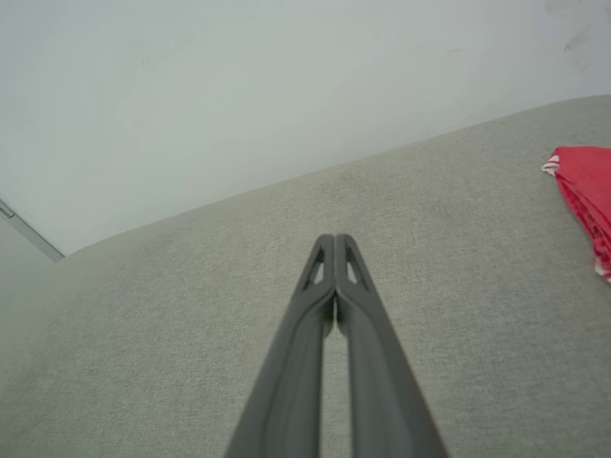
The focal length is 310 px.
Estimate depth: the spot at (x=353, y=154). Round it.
Approx. 0.66 meters.
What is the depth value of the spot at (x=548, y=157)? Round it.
Approx. 0.30 meters.
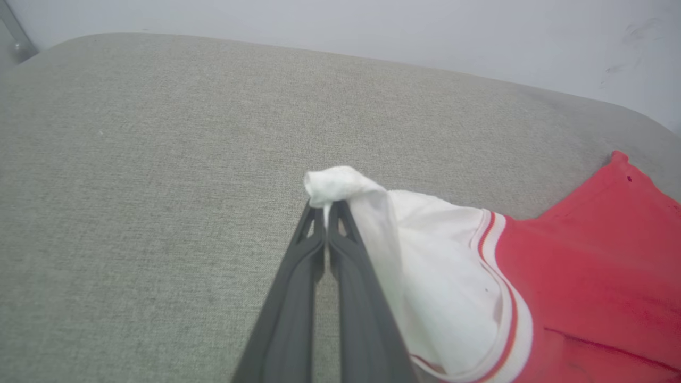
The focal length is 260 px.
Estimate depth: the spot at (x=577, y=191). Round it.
Approx. 0.25 meters.
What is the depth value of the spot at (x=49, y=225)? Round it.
Approx. 0.16 meters.
